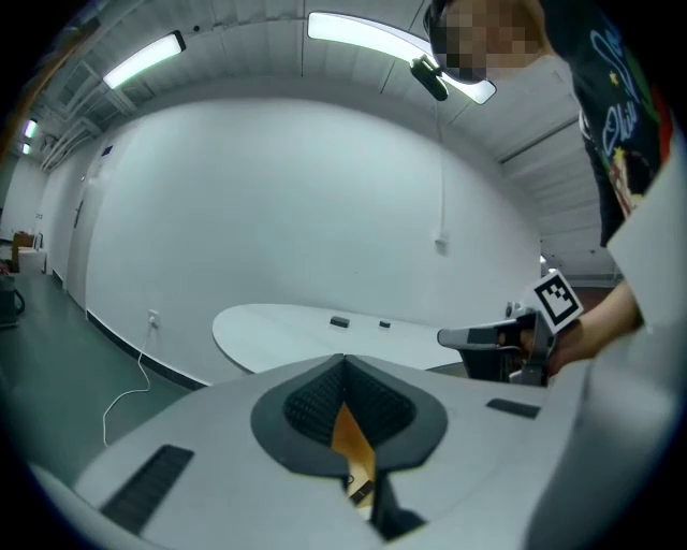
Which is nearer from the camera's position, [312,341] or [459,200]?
[312,341]

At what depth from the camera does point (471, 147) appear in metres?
1.125

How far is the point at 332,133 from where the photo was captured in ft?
2.917

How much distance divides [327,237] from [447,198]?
942 millimetres

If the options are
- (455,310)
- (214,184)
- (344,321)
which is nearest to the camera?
(344,321)

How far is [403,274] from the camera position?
0.942 metres

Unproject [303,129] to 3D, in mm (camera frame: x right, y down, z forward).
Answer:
(-274, -972, 857)

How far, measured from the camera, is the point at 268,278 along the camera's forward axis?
32.19 inches

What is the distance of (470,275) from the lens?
3.436ft

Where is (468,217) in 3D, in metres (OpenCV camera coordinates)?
(0.983, -0.446, 1.059)

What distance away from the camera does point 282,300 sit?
823 mm

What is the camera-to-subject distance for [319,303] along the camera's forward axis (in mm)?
853

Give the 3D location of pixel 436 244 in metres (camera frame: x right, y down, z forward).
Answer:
(0.618, -0.198, 0.992)

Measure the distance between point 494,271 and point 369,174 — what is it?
130.1 centimetres

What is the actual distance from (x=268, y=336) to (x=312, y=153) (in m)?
1.043

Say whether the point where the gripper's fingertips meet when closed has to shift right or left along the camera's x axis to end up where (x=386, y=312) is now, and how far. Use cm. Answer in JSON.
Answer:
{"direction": "right", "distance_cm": 24.3}

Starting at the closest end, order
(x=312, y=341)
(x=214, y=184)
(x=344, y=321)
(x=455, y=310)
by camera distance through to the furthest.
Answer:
(x=312, y=341)
(x=344, y=321)
(x=214, y=184)
(x=455, y=310)

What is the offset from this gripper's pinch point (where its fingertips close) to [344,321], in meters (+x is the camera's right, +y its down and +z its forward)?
(-0.008, 0.116, 0.450)

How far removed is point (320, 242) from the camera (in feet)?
2.831

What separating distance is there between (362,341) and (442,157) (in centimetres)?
149.9

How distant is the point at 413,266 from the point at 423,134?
113.4 cm

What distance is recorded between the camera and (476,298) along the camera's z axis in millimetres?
1057

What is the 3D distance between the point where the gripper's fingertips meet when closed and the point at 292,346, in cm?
27.6

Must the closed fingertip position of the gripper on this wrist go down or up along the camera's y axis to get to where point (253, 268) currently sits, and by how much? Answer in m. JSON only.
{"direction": "up", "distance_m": 0.085}

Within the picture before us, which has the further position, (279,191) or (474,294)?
(474,294)

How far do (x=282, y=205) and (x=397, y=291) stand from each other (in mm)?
827
